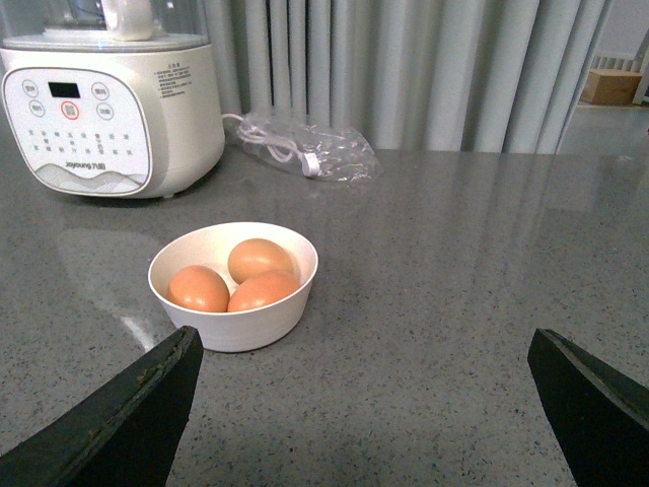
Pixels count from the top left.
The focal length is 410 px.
lateral offset of the round white bowl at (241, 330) from the gripper fingers?

Left: 61 millimetres

Let me know the depth of the round white bowl.

254 millimetres

